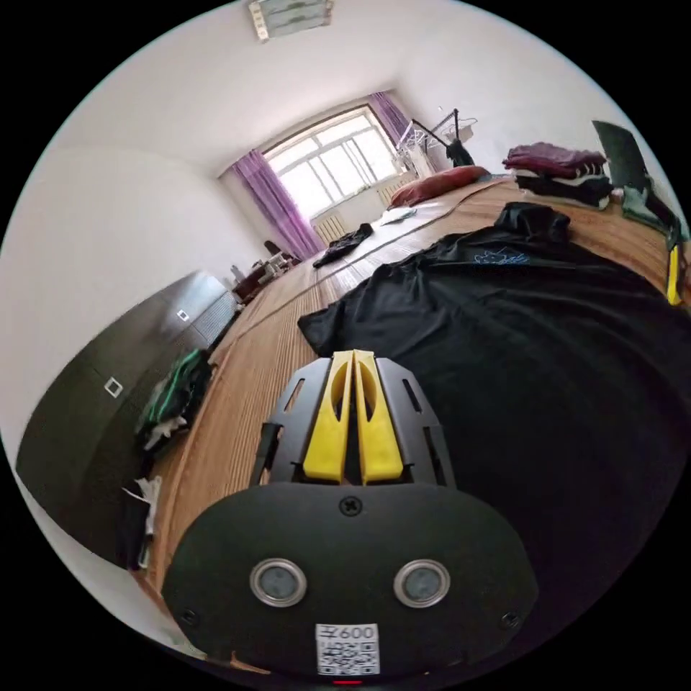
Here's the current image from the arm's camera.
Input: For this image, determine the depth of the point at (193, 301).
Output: 1317 mm.
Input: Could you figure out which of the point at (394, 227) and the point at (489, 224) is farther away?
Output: The point at (394, 227).
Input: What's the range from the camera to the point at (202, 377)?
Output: 626 mm.
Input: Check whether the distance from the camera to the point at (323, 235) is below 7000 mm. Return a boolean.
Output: True
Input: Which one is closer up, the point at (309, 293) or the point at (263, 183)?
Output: The point at (309, 293).
